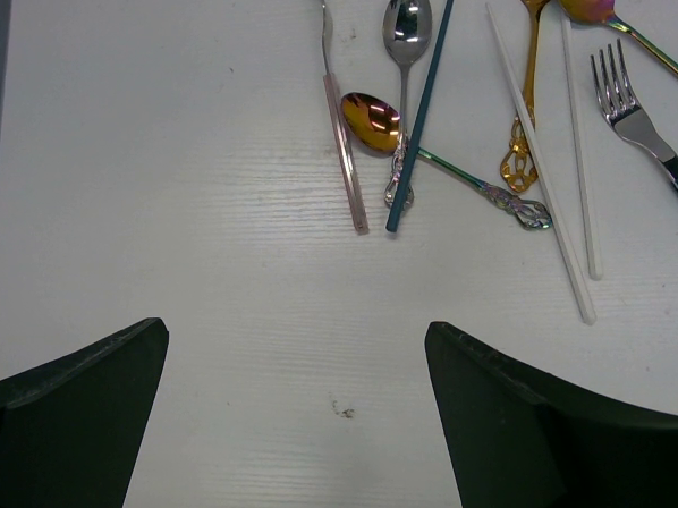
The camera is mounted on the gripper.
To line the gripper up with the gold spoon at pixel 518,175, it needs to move 14.6cm to the right.
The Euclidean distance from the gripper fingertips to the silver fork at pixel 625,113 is 29.3cm.
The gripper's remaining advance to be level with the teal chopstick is 15.1cm.
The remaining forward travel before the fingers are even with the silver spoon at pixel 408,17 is 25.3cm.
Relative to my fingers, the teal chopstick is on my right.
